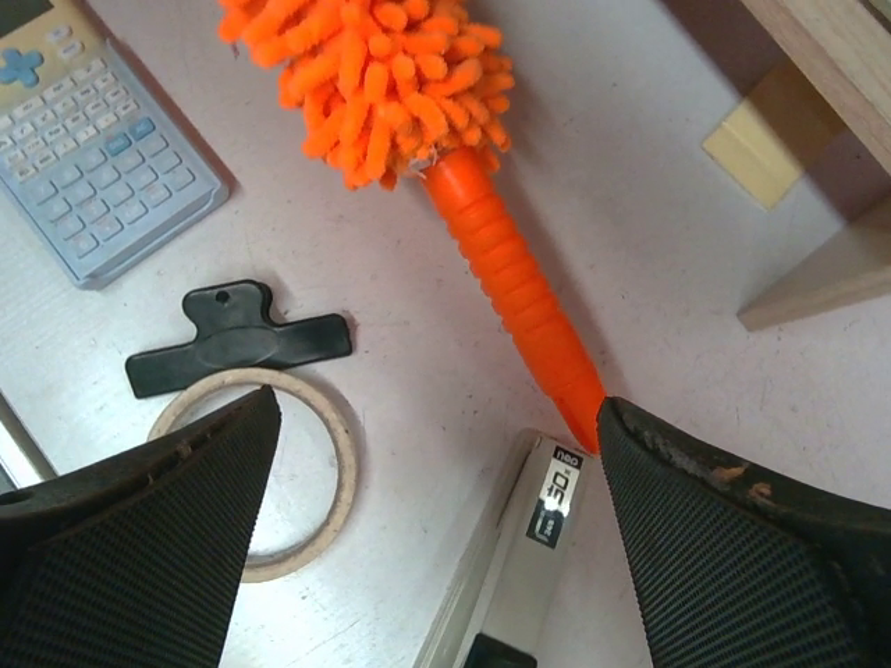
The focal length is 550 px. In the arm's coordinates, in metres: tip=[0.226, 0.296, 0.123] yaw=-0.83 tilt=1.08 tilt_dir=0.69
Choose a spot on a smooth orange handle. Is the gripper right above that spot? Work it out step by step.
Smooth orange handle: pixel (465, 198)
Spot straight below the gripper: (420, 424)
Offset right in the picture ≈ 0.013 m
Offset up in the picture ≈ 0.082 m
Picture right, in the arm's axes = (cos(yaw), sin(yaw)) = (cos(-0.83), sin(-0.83)) = (0.675, -0.738)
Picture up, in the arm's axes = (-sin(yaw), cos(yaw)) = (0.738, 0.675)
Move = offset right × picture right + offset up × picture up = 0.013 × (0.675, -0.738) + 0.082 × (0.738, 0.675) = (0.069, 0.046) m
Goal = tip + move = (0.226, 0.296) + (0.069, 0.046) = (0.295, 0.342) m
Distance to move = √(0.069² + 0.046²) = 0.083 m
Lined up (within 0.02 m)? 0.083 ≥ 0.02, so no
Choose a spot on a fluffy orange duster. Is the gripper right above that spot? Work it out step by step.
Fluffy orange duster: pixel (397, 82)
Spot straight below the gripper: (420, 424)
Offset right in the picture ≈ -0.014 m
Offset up in the picture ≈ 0.108 m
Picture right, in the arm's axes = (cos(yaw), sin(yaw)) = (cos(-0.83), sin(-0.83)) = (0.675, -0.738)
Picture up, in the arm's axes = (-sin(yaw), cos(yaw)) = (0.738, 0.675)
Move = offset right × picture right + offset up × picture up = -0.014 × (0.675, -0.738) + 0.108 × (0.738, 0.675) = (0.070, 0.083) m
Goal = tip + move = (0.226, 0.296) + (0.070, 0.083) = (0.296, 0.379) m
Distance to move = √(0.070² + 0.083²) = 0.109 m
Lined up (within 0.02 m)? 0.109 ≥ 0.02, so no
